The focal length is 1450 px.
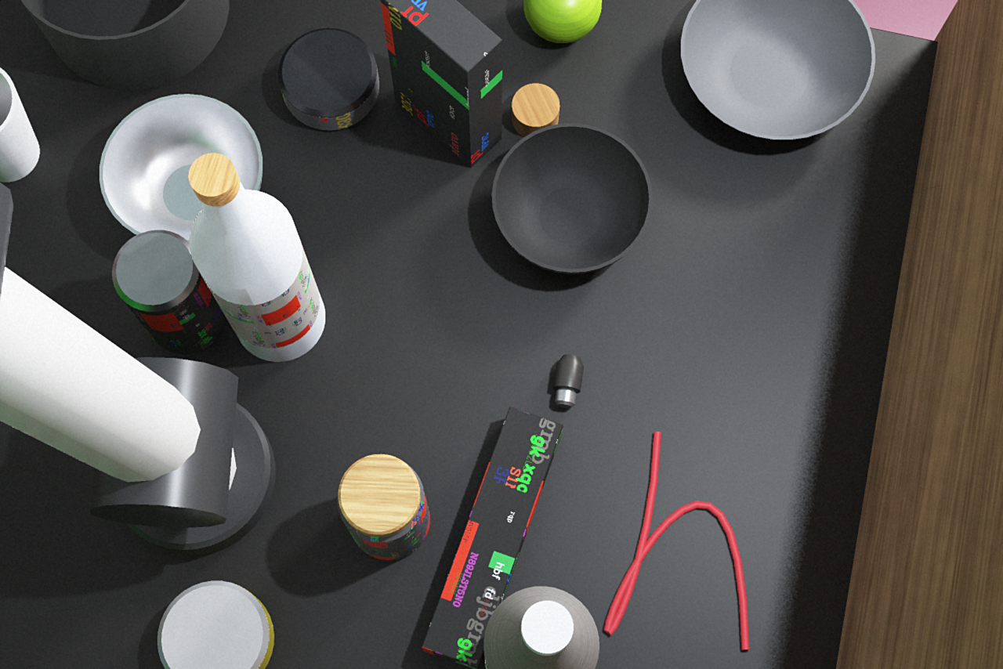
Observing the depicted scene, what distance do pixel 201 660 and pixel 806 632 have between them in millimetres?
468

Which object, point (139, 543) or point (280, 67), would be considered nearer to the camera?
point (139, 543)

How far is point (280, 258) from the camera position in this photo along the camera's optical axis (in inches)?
40.07

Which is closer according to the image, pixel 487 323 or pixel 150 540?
pixel 150 540

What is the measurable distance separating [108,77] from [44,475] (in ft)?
1.137

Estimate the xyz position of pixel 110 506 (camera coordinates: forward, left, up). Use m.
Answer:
(1.008, 0.273, -0.120)

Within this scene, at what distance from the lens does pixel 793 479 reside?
1.170 m

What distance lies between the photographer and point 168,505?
0.999m

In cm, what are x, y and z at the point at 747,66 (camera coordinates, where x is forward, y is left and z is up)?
(127.4, -21.7, 23.7)

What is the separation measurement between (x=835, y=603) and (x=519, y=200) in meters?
0.419

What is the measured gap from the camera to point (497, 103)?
1.183 meters

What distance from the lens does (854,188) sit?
4.083 feet

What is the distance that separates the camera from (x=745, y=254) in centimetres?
122.7

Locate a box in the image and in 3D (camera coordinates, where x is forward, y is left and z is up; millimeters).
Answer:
(447, 72), at (1113, 42, 202)

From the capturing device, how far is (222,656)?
109.3 cm

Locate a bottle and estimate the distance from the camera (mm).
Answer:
(254,263), 1004 mm

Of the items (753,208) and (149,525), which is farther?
(753,208)

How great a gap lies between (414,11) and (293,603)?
1.541 feet

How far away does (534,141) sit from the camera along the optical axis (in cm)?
121.4
